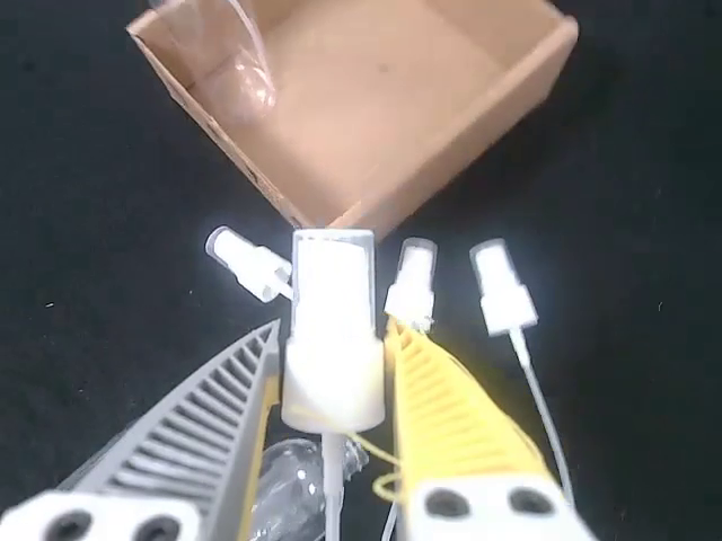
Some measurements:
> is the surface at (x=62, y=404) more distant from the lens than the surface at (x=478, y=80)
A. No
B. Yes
A
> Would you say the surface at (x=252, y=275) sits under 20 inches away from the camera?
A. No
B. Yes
B
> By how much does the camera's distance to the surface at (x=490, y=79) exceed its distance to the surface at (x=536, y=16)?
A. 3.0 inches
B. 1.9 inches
B
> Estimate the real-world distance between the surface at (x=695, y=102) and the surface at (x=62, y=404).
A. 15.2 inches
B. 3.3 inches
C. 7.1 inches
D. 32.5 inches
A
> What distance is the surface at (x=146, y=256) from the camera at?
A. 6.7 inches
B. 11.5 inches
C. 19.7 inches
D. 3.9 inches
B
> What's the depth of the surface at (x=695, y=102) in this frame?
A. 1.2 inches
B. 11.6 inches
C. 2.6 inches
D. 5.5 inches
B
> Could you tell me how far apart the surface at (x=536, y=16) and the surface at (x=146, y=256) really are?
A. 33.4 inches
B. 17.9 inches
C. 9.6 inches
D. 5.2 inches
C
